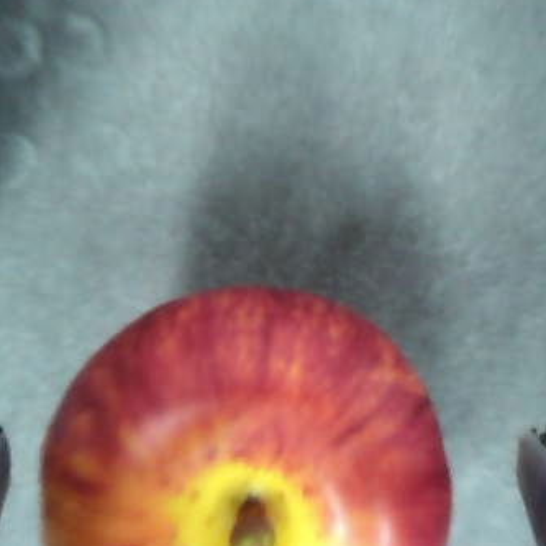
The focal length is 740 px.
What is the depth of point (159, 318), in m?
0.121
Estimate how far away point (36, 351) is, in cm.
18.6
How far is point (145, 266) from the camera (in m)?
0.185
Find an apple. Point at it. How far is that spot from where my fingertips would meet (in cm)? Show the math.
Where the fingertips would meet: pixel (273, 446), depth ≈ 13.4 cm
Apple: pixel (248, 477), depth ≈ 11.4 cm
Forward = object depth − fingertip depth = 11.4 − 13.4 = -2.0 cm
Right of the fingertips ≈ -0.4 cm
Down from the fingertips ≈ 0.1 cm
Distance = √(forward² + right² + down²) = √((-2.0)² + (-0.4)² + 0.1²) = 2.0 cm
